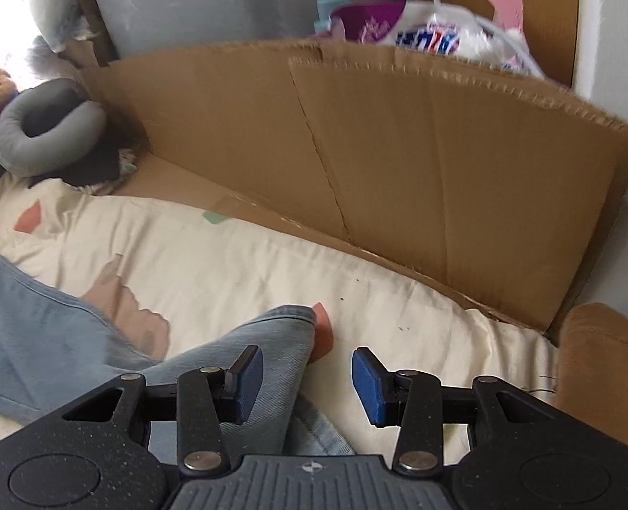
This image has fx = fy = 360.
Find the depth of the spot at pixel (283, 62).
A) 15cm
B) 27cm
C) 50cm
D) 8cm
B)
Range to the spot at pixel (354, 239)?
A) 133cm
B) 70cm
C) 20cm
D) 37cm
D)
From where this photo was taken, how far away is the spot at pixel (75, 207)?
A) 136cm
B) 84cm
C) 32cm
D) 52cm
D)
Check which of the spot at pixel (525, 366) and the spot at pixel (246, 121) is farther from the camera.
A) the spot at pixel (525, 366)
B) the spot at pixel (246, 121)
B)
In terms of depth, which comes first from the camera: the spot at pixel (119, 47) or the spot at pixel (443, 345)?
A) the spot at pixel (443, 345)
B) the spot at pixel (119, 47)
A)
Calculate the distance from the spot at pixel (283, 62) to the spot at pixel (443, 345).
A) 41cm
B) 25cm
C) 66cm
B)
